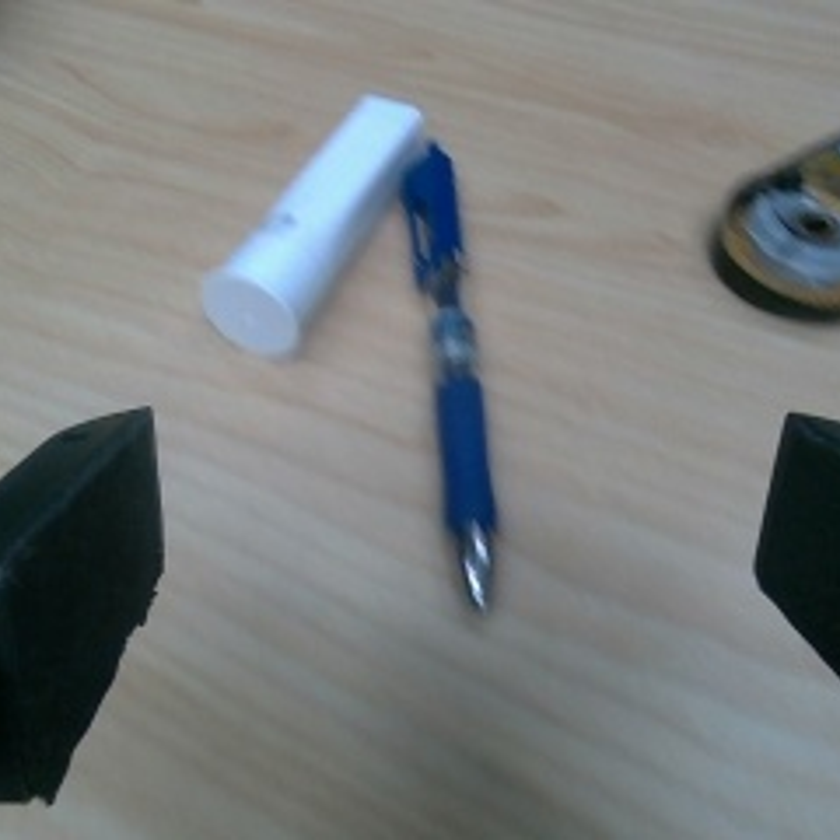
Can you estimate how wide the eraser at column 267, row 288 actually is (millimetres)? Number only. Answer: 24
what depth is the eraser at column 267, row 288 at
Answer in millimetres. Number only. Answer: 179
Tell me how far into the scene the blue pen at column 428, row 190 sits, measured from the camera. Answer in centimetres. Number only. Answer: 21.7
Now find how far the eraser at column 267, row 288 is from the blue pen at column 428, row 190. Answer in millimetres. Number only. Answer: 65
